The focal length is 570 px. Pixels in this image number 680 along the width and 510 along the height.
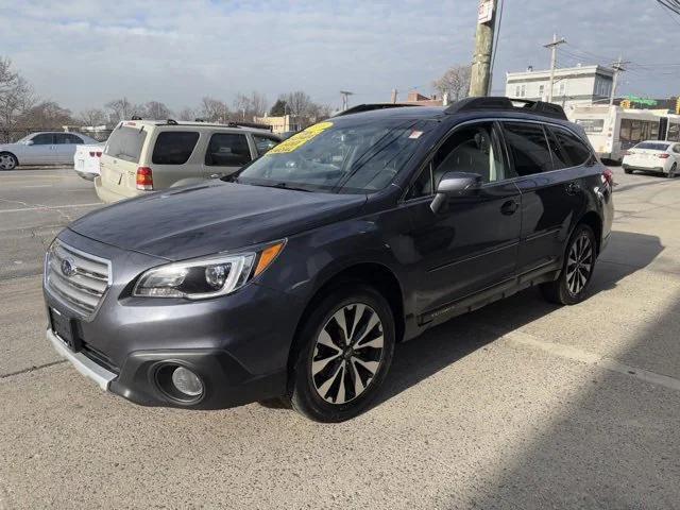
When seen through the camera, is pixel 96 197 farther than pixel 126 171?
Yes

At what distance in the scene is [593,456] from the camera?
2977mm

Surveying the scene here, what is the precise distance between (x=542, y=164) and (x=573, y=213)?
1.87 feet

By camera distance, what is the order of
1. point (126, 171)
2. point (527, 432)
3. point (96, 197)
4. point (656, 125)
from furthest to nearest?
1. point (656, 125)
2. point (96, 197)
3. point (126, 171)
4. point (527, 432)

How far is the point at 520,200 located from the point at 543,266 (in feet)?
2.48

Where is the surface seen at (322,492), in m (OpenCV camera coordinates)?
(-0.08, 1.11, 2.66)

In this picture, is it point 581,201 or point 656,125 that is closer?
point 581,201

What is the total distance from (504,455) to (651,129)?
1493 inches

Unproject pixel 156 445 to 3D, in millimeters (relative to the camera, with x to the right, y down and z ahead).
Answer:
(-964, 1003, 3002)

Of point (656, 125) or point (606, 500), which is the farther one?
point (656, 125)

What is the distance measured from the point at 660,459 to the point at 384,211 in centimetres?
196

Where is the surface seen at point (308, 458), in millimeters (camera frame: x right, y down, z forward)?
(-160, 1039, 2916)

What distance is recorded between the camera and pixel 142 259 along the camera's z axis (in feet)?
8.98

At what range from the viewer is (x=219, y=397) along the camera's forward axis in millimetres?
2709

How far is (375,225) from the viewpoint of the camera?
3.26 m

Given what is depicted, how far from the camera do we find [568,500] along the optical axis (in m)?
2.63

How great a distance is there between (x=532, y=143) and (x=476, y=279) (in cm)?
154

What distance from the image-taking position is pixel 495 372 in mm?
3953

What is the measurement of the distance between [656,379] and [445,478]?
79.5 inches

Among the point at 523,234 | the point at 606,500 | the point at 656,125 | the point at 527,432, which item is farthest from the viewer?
the point at 656,125

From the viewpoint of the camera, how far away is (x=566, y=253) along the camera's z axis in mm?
5156

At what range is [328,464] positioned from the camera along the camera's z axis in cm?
287

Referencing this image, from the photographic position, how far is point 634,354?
436 cm
